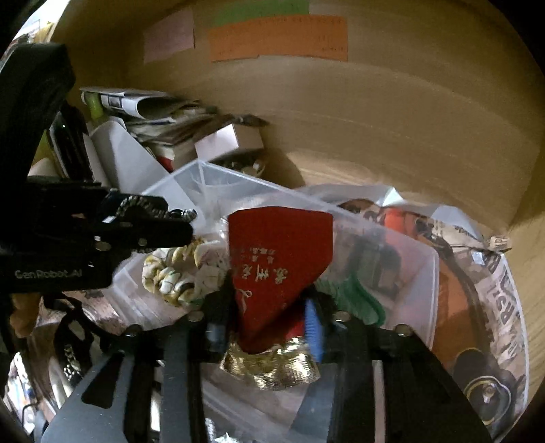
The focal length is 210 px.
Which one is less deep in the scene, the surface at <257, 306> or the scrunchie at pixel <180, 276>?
the surface at <257, 306>
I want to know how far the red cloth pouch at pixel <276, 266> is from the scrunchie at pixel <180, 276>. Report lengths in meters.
0.106 m
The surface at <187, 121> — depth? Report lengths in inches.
9.7 in
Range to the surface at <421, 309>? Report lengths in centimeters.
10.5 cm
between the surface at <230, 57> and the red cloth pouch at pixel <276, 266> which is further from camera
the surface at <230, 57>
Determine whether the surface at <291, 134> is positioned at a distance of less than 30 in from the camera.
yes
